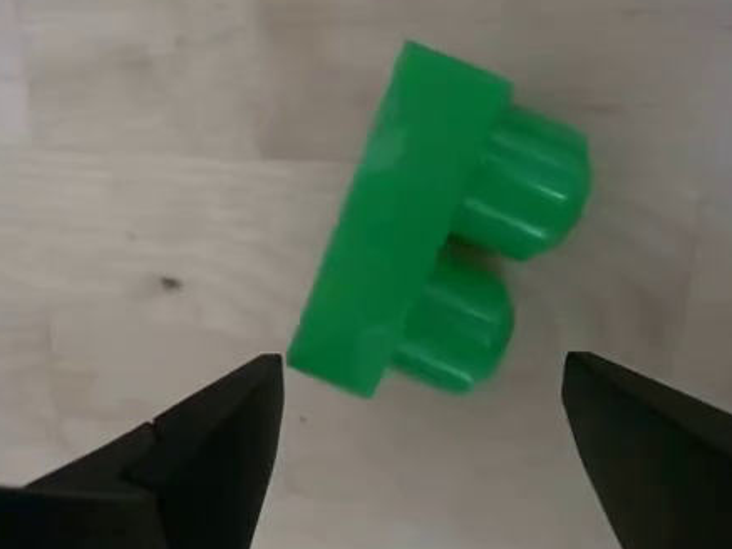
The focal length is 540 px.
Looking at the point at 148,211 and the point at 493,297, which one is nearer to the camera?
the point at 493,297

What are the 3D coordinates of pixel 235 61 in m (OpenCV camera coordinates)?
(-0.030, -0.048, 0.122)

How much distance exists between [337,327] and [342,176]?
0.138ft

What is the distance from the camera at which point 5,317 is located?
0.546ft

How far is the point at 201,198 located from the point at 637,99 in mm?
98

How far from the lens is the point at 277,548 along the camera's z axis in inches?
6.08

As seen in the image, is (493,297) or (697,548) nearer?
(697,548)

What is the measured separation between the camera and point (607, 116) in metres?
0.101

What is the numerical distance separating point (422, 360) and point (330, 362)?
0.058ft

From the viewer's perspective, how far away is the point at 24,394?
0.567 ft

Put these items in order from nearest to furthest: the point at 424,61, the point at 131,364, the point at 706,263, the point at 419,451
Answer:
the point at 424,61
the point at 706,263
the point at 419,451
the point at 131,364

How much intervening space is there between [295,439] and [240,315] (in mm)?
36

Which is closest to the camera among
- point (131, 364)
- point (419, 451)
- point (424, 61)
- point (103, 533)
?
point (103, 533)

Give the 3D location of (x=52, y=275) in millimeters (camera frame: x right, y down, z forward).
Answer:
(-91, 0, 156)

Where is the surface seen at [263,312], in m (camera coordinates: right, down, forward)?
(-0.026, 0.010, 0.136)

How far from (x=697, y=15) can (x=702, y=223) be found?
37 millimetres

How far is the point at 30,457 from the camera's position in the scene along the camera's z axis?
0.588ft

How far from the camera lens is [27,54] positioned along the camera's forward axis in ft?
0.459

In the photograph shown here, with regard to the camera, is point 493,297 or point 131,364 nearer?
point 493,297

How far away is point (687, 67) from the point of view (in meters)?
0.095

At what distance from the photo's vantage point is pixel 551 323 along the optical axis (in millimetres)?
114

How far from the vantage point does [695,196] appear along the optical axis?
0.100 m

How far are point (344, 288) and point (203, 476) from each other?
36mm
